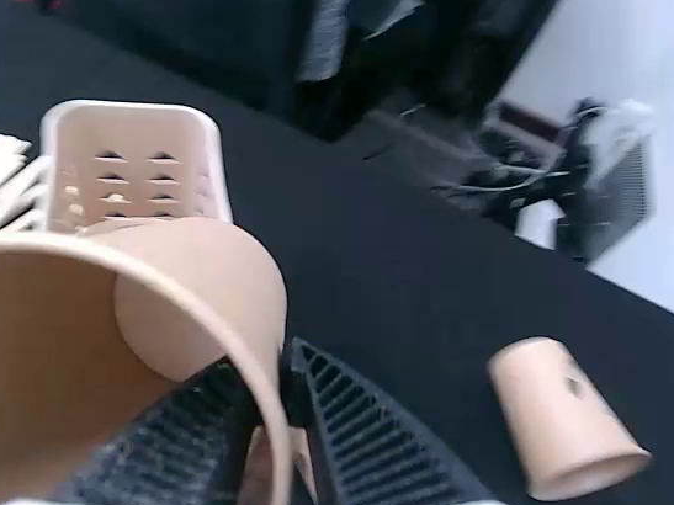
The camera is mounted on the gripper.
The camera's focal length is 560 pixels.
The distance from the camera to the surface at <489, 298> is 449 millimetres.
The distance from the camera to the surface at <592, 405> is 351 millimetres.
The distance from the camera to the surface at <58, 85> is 463 millimetres.
